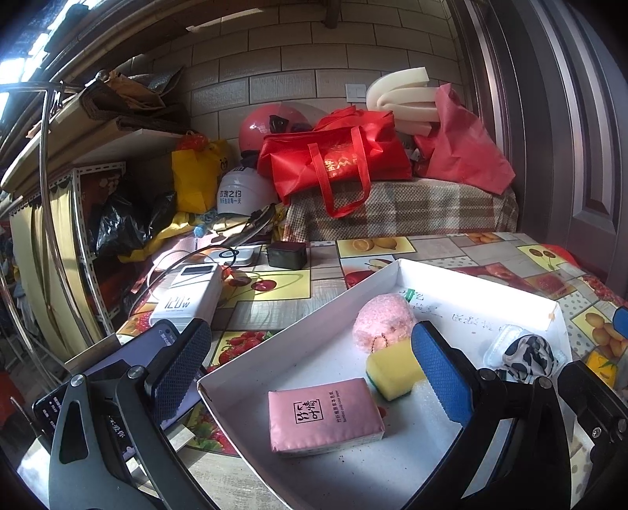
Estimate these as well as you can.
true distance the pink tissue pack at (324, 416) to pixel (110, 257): 1005 millimetres
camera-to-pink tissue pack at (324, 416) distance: 129 millimetres
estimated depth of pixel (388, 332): 191 millimetres
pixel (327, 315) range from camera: 238 millimetres
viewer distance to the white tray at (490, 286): 242 millimetres
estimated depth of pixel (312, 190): 617 millimetres
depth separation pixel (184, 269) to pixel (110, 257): 372 millimetres
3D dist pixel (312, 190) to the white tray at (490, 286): 483 millimetres
